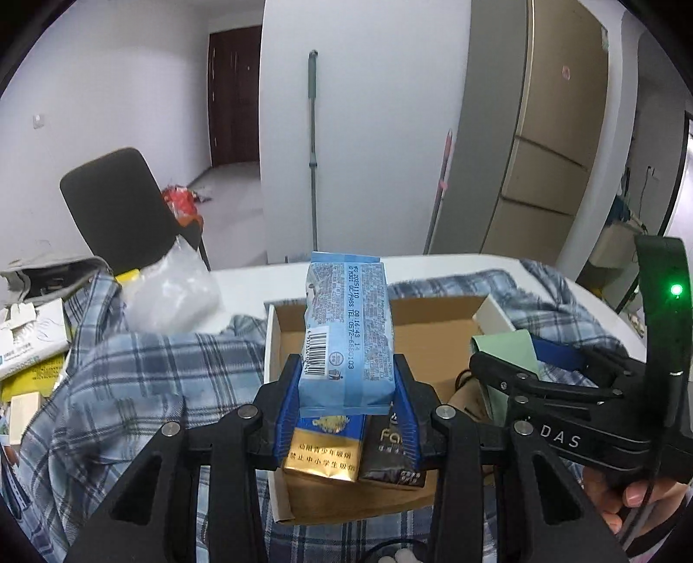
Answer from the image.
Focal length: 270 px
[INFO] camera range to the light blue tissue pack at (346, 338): 0.12 m
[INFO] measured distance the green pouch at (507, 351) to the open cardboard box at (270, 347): 0.18 m
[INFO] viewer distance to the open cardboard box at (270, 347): 0.20 m
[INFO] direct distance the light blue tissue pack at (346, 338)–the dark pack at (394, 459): 0.11 m
